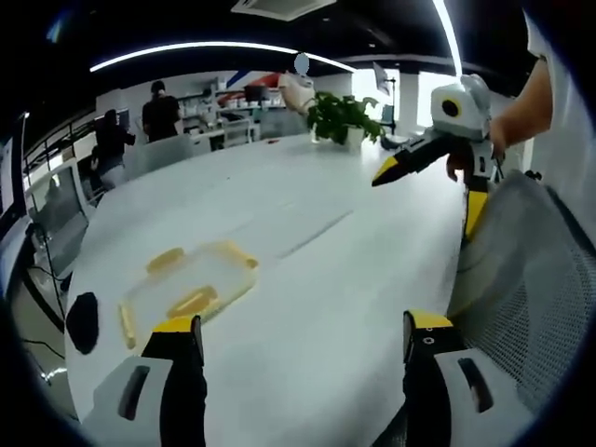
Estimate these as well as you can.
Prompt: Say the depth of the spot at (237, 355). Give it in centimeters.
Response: Relative to the camera, the spot at (237, 355) sits at a depth of 14.7 cm.

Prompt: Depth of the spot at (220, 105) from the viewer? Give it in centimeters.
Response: Relative to the camera, the spot at (220, 105) sits at a depth of 411.3 cm.

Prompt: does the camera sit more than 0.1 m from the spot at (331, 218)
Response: yes

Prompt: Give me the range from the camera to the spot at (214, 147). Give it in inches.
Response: The distance between the lens and the spot at (214, 147) is 107.4 in.

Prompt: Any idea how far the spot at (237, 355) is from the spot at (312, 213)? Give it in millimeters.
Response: The straight-line distance between the spot at (237, 355) and the spot at (312, 213) is 273 mm.

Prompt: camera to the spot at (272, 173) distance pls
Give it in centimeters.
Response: The distance from the camera to the spot at (272, 173) is 58.2 cm.

